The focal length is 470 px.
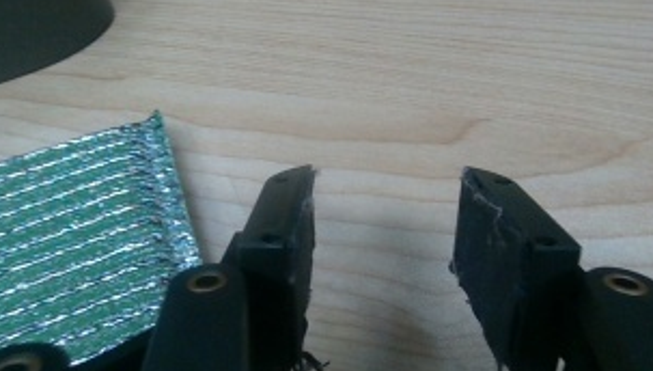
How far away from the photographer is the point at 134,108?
0.570ft

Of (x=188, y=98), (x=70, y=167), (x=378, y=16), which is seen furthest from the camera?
(x=378, y=16)

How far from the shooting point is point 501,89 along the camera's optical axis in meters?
0.17

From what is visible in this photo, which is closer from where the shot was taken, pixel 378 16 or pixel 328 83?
pixel 328 83

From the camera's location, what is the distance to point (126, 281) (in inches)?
5.22

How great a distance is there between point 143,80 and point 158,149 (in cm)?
4.1

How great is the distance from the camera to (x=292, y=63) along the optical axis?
18.3cm

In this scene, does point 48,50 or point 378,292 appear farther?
point 48,50

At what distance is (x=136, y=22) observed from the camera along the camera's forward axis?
7.93 inches

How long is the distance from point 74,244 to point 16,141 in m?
0.06

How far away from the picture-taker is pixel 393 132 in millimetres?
162

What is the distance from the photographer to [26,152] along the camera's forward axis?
0.17 metres

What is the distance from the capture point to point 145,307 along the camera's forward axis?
129 millimetres

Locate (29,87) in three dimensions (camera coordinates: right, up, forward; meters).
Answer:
(-0.114, 0.038, 0.182)

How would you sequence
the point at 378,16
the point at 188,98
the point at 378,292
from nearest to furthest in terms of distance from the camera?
the point at 378,292 → the point at 188,98 → the point at 378,16

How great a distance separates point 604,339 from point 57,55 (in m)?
0.20

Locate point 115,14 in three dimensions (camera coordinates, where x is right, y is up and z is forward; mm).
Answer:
(-91, 74, 205)

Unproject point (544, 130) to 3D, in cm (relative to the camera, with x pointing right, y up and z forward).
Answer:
(7.6, 1.9, 16.0)

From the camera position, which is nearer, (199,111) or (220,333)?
(220,333)

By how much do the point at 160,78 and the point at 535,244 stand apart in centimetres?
15.5

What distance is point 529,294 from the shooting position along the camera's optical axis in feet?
0.23

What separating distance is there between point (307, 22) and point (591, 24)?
0.12 metres

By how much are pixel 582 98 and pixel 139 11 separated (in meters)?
0.18
